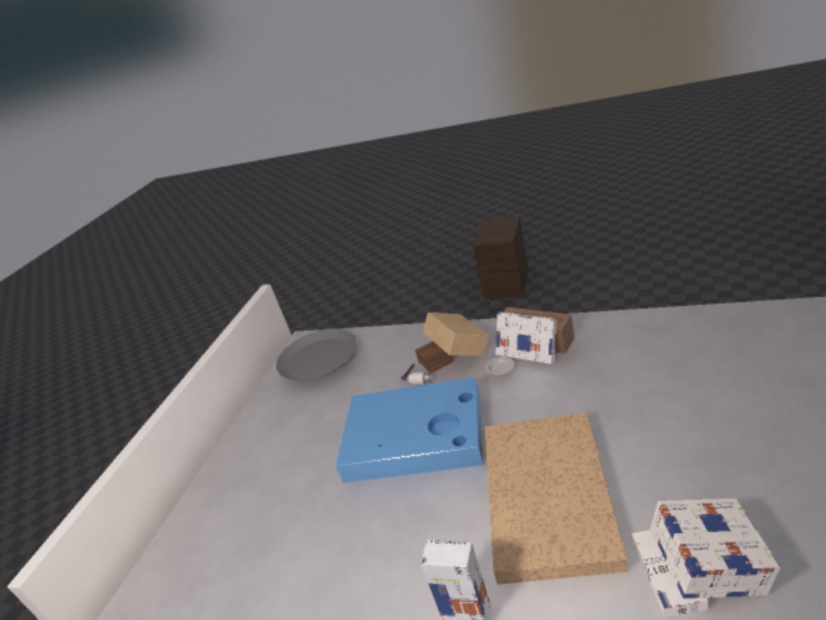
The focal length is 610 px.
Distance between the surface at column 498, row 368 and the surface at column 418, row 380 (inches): 5.6
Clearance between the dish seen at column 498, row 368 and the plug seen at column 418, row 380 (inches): 3.8
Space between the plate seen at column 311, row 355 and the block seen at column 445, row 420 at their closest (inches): 5.0
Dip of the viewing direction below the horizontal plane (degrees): 30
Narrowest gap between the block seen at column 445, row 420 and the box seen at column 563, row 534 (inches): 0.3
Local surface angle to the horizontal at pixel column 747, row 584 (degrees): 90
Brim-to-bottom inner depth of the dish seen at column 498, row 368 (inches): 0.3
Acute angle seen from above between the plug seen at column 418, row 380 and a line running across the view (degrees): 14
